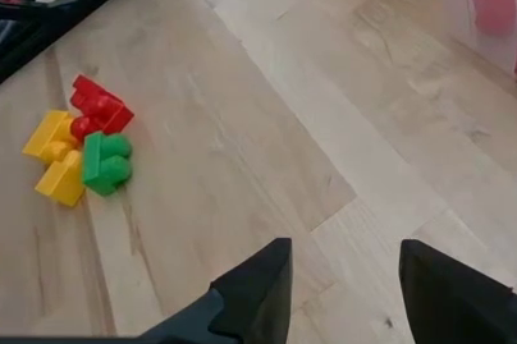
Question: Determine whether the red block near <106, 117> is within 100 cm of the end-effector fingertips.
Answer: yes

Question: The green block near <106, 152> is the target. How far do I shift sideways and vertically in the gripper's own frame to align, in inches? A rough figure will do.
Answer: left 9 in / down 3 in

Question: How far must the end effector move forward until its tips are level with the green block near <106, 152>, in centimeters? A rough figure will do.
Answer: 32 cm

